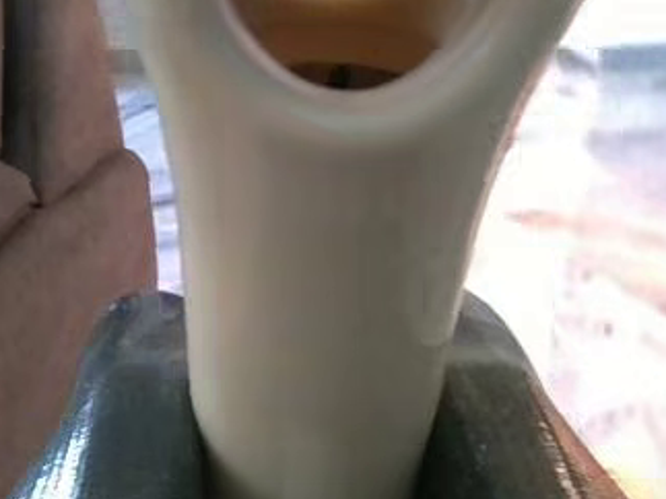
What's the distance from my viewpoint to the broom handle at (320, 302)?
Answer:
5.9 cm.
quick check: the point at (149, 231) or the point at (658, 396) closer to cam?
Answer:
The point at (149, 231).
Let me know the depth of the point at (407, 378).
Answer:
6.5 cm.
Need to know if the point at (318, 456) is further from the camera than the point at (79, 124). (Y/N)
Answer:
N.
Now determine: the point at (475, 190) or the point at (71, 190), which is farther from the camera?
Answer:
The point at (71, 190).
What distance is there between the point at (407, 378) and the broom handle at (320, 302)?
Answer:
1.1 cm.
